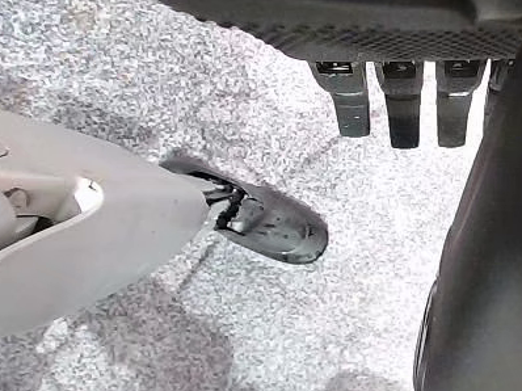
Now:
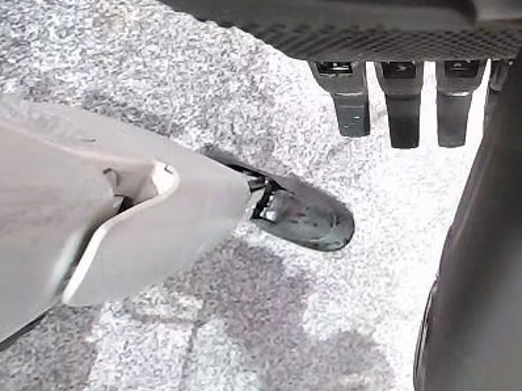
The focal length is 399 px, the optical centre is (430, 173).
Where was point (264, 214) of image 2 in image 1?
[230, 224]
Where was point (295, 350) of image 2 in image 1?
[261, 368]
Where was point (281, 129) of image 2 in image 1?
[254, 135]
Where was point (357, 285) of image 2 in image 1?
[329, 300]
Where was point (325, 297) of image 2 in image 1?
[295, 312]
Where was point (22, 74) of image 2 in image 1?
out of view
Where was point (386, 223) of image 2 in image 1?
[362, 236]
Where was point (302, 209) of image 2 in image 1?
[272, 220]
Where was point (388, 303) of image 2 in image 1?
[361, 320]
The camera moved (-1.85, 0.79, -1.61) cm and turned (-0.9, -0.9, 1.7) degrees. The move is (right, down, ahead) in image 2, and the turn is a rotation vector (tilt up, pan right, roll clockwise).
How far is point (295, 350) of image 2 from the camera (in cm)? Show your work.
In image 1: (261, 368)
Lens distortion: small
With the camera's turn undone = (261, 368) rotated by (0.9, 0.9, -1.7) degrees = (275, 364)
Parallax in x = 275 − 295 = -20 px
Pixels from centre = 275 − 430 = -155 px
Depth = (focal length × move right − pixels from centre × move ahead) ÷ parallax = (399 × (-1.85) − (-155) × (-1.61)) ÷ (-20) = (-738.15 − 249.55) ÷ (-20) = -987.7 ÷ (-20) = 49.4 cm
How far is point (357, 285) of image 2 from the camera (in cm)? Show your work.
In image 1: (329, 300)
Lens distortion: small
With the camera's turn undone = (329, 300) rotated by (0.9, 0.9, -1.7) degrees = (340, 295)
Parallax in x = 340 − 357 = -17 px
Pixels from centre = 340 − 430 = -90 px
Depth = (focal length × move right − pixels from centre × move ahead) ÷ parallax = (399 × (-1.85) − (-90) × (-1.61)) ÷ (-17) = (-738.15 − 144.9) ÷ (-17) = -883.05 ÷ (-17) = 51.9 cm
